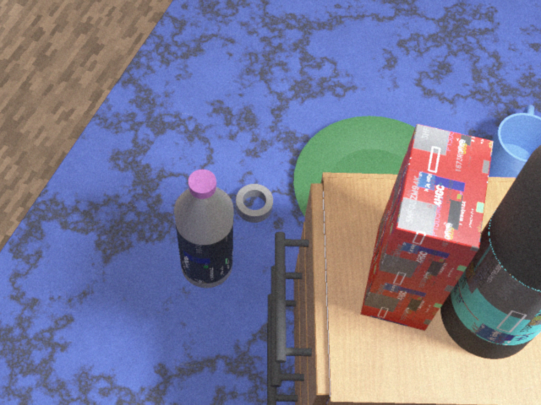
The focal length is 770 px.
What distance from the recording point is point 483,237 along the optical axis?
606 mm

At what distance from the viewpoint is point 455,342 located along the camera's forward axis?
70.8 cm

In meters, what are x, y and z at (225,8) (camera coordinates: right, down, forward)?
(-0.073, -0.314, 1.239)

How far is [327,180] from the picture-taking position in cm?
78.7

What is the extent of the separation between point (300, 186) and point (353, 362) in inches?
15.97

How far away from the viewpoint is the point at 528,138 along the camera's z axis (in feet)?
3.62

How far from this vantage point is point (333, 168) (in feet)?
3.59

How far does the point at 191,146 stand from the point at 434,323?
509mm

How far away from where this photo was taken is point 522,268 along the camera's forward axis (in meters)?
0.56

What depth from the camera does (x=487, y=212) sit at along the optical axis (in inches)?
30.63

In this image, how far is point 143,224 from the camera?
3.414 feet

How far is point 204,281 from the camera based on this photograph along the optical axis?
0.98m

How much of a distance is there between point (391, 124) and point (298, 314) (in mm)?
358

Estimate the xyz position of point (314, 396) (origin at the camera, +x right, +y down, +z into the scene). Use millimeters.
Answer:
(40, 179, 709)

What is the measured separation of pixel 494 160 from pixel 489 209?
0.31m

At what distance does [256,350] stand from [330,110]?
38.9cm

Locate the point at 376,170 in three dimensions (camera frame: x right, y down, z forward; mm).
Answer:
(151, -45, 1096)

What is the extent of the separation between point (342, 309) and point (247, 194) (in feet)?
1.21
